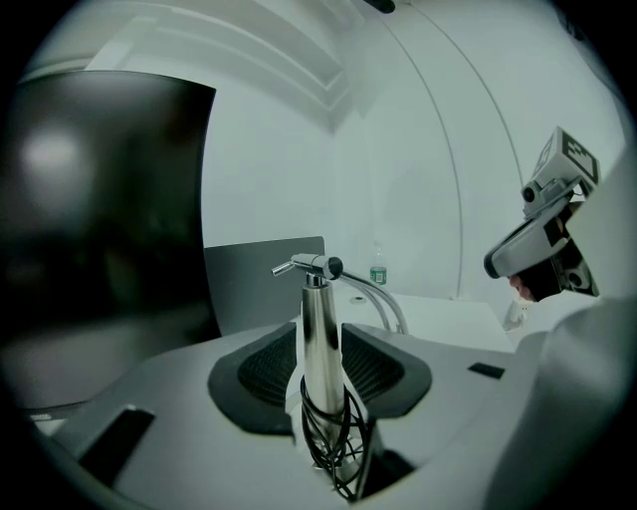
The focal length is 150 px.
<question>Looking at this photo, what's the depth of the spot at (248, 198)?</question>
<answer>36.1 centimeters</answer>
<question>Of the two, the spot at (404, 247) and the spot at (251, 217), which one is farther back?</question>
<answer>The spot at (404, 247)</answer>
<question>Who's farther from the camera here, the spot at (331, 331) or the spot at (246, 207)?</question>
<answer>The spot at (246, 207)</answer>
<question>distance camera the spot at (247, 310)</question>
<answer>31.4 centimeters</answer>
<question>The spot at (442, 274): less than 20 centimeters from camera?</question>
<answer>No</answer>
